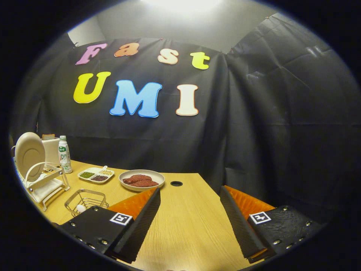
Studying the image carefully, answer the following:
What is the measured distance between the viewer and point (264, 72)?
1.850ft

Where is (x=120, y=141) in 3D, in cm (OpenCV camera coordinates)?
(-39.9, 4.2, 74.4)

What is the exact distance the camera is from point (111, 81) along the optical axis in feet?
2.442

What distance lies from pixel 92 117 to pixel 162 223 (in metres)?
0.840

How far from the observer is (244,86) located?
30.20 inches

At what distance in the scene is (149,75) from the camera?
825mm

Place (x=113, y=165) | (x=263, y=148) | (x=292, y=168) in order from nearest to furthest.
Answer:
(x=292, y=168)
(x=263, y=148)
(x=113, y=165)

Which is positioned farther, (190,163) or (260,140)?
(190,163)

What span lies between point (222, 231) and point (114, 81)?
1.081 metres

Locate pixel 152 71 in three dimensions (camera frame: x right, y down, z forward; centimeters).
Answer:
(-23.1, -57.3, 83.2)

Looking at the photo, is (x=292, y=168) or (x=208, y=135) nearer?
(x=292, y=168)

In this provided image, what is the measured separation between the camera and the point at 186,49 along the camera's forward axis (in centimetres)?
92.5

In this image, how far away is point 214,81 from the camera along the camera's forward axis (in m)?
0.923

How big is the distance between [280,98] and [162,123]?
75.4 cm

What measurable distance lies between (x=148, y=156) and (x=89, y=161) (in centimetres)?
44.0

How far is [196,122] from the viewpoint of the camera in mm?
857

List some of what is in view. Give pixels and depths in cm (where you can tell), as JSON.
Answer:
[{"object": "wire basket", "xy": [86, 201]}, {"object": "bottle", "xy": [64, 155]}, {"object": "divided tray", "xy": [96, 175], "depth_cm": 41.6}, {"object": "rack", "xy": [47, 183]}, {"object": "plate", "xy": [29, 155]}]

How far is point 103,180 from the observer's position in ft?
1.290
